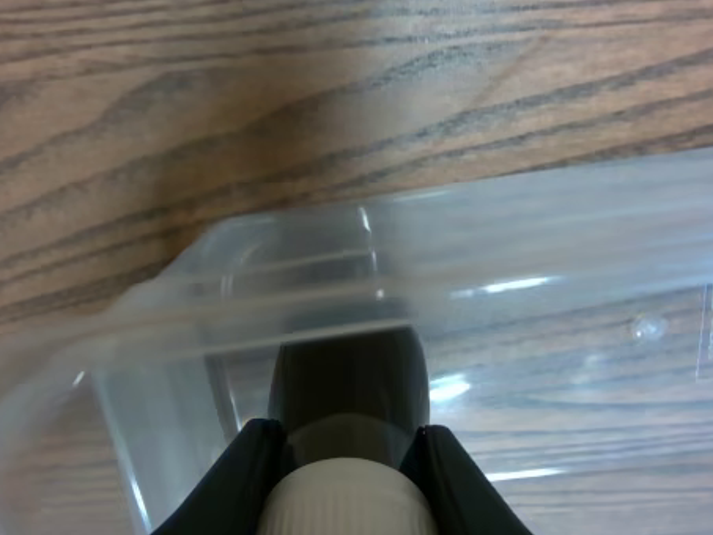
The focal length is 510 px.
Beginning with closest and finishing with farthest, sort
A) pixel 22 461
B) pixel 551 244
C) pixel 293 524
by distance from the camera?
pixel 293 524 → pixel 551 244 → pixel 22 461

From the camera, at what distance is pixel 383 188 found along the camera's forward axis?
16.0 cm

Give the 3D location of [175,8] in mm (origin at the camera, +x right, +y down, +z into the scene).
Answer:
(-51, -73, 142)

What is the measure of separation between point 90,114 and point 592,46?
0.15 metres

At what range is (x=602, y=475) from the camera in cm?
20.1

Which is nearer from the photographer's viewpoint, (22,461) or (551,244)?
(551,244)

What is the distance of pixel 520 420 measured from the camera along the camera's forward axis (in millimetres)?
191

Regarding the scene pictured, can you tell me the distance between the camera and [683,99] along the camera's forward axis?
0.15m

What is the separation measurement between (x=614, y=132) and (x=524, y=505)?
14.5 centimetres

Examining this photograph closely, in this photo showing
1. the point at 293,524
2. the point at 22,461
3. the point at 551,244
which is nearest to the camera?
the point at 293,524

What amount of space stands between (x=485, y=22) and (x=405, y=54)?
0.080 feet

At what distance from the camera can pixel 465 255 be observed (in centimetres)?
16.4

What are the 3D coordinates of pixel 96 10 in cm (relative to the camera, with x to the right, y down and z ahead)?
(-7.3, -7.2, 14.1)

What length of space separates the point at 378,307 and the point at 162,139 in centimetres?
8.5

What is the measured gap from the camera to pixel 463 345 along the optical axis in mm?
179

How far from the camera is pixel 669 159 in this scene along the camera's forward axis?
0.16m

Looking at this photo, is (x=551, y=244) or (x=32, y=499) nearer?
(x=551, y=244)

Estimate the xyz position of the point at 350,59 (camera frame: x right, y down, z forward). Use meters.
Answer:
(-0.002, -0.061, 0.148)

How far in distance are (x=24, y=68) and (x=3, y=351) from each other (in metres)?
0.10

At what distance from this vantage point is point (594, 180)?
0.16 meters

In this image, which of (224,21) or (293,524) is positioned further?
(224,21)

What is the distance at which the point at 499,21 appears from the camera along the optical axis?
146mm

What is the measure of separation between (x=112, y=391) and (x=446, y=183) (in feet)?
0.45
